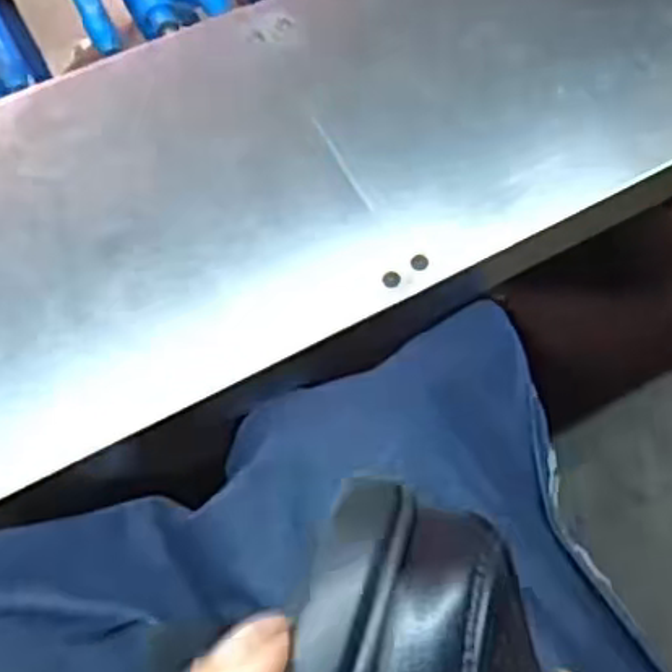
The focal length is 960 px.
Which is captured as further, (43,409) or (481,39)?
(481,39)

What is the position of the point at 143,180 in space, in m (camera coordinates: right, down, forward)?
(-0.112, -0.093, 0.594)

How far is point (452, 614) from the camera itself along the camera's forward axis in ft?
0.62

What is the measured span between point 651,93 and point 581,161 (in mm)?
75

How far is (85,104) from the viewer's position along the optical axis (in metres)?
0.61

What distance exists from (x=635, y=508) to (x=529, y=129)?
840 millimetres

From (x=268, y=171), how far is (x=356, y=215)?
62 millimetres

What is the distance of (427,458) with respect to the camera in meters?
0.47

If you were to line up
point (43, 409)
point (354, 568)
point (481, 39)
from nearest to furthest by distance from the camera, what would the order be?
point (354, 568), point (43, 409), point (481, 39)

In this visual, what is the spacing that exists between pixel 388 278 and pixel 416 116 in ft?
0.40

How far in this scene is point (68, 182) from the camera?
0.59m

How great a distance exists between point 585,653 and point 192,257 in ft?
1.01

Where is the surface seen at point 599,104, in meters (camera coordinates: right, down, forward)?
(0.173, -0.152, 0.608)

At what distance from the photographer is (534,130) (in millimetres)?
604

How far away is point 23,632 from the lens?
439 millimetres

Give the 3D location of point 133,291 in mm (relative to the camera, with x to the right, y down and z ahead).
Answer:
(-112, -26, 567)

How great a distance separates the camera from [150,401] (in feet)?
1.79

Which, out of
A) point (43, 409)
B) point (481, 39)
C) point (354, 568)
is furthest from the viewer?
point (481, 39)

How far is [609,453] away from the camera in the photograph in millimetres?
1323

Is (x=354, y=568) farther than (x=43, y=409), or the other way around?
(x=43, y=409)

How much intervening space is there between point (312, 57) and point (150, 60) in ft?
0.34

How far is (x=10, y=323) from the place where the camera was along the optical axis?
0.56 metres
